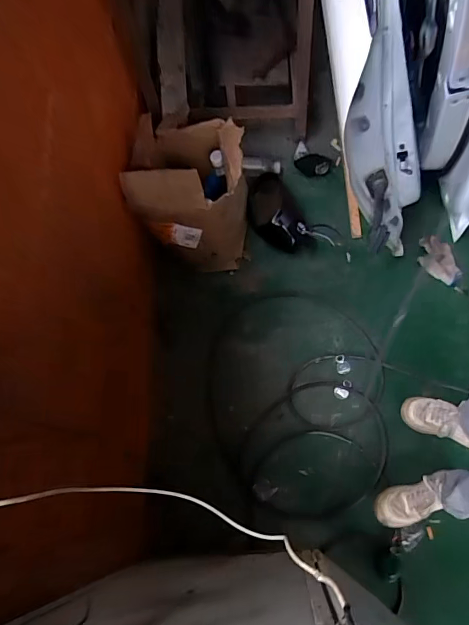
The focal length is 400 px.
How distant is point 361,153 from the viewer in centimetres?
96.8

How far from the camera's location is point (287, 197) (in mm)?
1411

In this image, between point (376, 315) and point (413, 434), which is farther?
point (376, 315)

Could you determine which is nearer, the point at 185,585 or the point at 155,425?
the point at 185,585

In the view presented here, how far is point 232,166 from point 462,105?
1.906 feet

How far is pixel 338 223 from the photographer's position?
4.540 feet

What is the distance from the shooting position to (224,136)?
1261 millimetres

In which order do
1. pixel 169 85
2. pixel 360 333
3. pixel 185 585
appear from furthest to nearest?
pixel 169 85 → pixel 360 333 → pixel 185 585

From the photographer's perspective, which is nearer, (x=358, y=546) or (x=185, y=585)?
(x=185, y=585)

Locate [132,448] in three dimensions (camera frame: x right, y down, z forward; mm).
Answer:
(-256, 362, 1036)

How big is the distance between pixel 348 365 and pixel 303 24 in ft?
2.985

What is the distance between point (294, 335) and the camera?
1.218m

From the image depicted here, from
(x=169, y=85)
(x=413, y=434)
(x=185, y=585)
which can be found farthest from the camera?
(x=169, y=85)

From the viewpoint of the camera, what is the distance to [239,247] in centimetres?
134.0

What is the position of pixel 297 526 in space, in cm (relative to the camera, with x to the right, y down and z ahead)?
(17.0, 57.8, 96.5)

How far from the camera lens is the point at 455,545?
0.915m

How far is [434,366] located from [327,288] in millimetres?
413

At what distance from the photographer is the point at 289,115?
4.874ft

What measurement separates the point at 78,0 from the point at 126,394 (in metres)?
1.093

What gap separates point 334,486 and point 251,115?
3.995 feet

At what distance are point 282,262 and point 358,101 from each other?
0.547 meters

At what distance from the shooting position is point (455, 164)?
1.164 meters

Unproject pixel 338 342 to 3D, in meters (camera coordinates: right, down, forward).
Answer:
(0.324, 0.099, 1.191)
